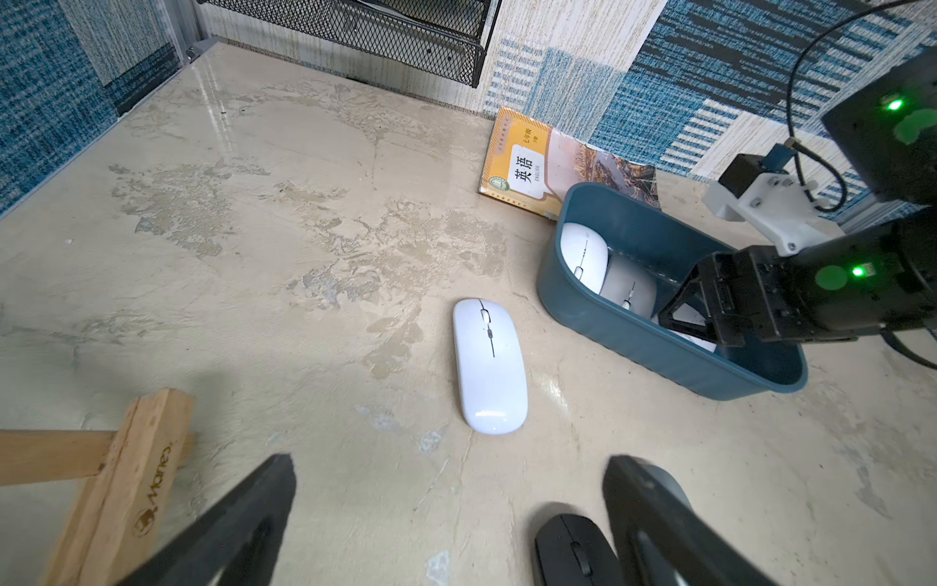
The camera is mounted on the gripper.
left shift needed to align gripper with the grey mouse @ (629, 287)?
no
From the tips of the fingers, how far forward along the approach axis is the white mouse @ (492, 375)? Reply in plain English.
Looks like 0.133 m.
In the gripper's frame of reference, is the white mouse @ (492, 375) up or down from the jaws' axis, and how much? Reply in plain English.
Move 0.084 m down.
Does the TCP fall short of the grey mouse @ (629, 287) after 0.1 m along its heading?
yes
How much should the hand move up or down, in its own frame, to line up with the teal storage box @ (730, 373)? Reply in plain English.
Go 0.093 m down.
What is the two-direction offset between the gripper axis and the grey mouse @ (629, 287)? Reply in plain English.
Shift 0.191 m right and 0.075 m down.
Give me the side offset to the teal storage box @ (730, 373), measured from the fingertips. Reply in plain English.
About 0.227 m right.
